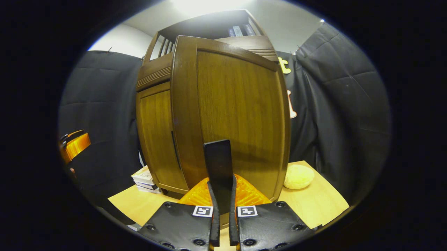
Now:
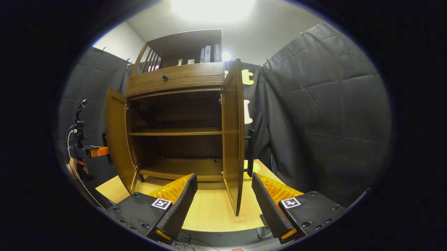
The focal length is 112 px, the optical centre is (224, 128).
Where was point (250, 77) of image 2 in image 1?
[285, 65]
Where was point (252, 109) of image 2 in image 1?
[294, 101]
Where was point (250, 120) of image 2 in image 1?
[294, 114]
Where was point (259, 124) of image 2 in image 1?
[303, 119]
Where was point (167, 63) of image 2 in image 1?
hidden
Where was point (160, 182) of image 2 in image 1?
hidden
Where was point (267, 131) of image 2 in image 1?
[312, 126]
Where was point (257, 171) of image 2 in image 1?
[312, 178]
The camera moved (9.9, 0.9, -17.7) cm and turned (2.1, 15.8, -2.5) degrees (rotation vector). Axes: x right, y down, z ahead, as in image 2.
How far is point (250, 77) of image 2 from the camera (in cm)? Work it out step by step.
Same point in image 1: (285, 65)
Lens distortion: too large to triangulate
Estimated depth ≈ 124.1 cm
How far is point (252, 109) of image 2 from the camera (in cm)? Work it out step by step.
Same point in image 1: (294, 101)
Lens distortion: too large to triangulate
Estimated depth ≈ 123.2 cm
